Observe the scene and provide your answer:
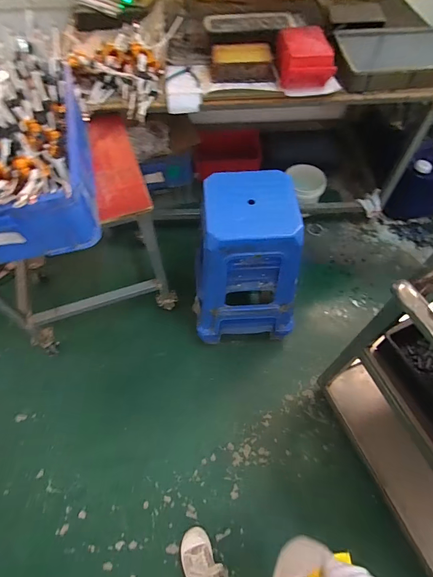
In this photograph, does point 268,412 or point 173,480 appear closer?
point 173,480

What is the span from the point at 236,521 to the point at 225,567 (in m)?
0.14

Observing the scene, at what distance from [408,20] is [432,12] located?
0.32 metres

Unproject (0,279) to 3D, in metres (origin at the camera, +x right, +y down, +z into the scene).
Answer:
(-1.178, -0.052, 1.809)

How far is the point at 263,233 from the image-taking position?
3.277 ft

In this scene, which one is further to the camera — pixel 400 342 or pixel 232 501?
pixel 232 501

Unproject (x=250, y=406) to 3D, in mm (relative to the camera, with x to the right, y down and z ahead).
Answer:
(145, 502, 1416)

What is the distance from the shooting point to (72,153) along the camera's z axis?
0.83m

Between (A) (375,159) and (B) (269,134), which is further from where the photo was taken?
(B) (269,134)

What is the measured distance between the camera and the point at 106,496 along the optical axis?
125.5cm

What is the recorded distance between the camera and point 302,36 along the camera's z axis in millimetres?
1172

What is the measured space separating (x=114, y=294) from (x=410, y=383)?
3.711ft

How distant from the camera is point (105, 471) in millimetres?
1290

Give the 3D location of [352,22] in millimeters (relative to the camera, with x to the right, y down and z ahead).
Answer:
(551, -1078, 1344)

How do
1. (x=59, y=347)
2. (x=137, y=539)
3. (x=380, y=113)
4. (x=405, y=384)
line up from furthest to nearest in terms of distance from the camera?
(x=380, y=113) → (x=59, y=347) → (x=137, y=539) → (x=405, y=384)

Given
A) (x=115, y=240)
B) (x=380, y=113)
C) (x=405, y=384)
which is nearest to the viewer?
(x=405, y=384)

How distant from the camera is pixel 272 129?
239.9cm

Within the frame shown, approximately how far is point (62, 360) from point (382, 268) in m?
1.72

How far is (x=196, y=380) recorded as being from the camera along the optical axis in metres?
1.46

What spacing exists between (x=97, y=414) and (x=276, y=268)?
3.215 ft

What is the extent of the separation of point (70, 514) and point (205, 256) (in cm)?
107.9

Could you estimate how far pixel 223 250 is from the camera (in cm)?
102.3

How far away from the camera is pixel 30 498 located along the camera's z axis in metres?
1.26
